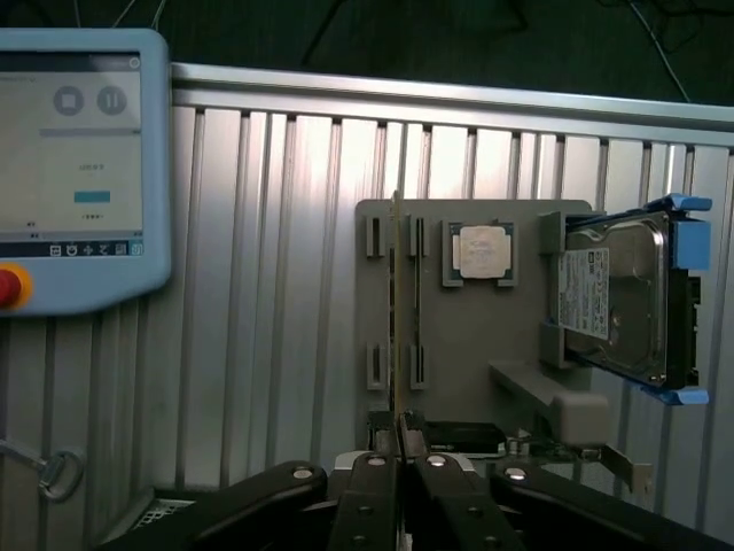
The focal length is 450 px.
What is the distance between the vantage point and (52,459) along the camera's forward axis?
1.275 ft

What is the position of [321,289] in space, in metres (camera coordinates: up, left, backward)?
(-0.007, 0.038, -0.396)

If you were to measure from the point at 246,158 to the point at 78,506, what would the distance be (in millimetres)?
340

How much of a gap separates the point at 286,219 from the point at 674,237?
285 millimetres

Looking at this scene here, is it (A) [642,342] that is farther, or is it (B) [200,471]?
(B) [200,471]

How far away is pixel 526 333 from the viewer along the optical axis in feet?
1.291

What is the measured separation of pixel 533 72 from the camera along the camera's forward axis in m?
1.218

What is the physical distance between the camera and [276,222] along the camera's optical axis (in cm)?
39.4

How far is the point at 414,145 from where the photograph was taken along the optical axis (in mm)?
397

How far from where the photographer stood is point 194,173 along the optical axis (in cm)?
39.2

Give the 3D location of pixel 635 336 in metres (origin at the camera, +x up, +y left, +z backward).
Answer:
(-0.033, -0.162, -0.268)

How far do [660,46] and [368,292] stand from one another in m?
1.345

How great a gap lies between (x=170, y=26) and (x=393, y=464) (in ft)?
4.650

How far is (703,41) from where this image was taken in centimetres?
124.4

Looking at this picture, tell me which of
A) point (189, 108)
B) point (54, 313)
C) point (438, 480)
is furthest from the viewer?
point (189, 108)

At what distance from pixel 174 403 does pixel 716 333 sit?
0.492 metres

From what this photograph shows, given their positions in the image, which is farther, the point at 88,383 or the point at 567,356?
the point at 88,383

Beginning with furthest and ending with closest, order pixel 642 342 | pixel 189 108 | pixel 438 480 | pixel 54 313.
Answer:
1. pixel 189 108
2. pixel 54 313
3. pixel 642 342
4. pixel 438 480

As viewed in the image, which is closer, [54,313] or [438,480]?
[438,480]

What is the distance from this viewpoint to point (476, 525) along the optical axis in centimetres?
7.8

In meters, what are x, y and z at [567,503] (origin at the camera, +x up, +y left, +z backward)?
(-0.043, -0.039, -0.087)

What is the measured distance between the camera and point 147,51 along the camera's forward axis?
35.6cm

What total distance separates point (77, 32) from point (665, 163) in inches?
20.13
